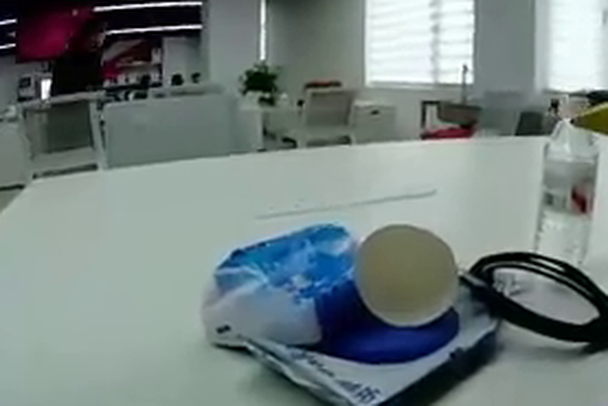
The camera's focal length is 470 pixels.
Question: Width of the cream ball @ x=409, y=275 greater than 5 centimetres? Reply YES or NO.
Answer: YES

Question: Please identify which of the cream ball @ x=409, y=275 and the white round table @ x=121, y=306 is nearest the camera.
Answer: cream ball

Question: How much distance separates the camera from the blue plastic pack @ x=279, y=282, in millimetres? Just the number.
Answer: 297

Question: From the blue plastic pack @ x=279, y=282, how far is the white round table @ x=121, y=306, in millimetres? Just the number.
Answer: 187

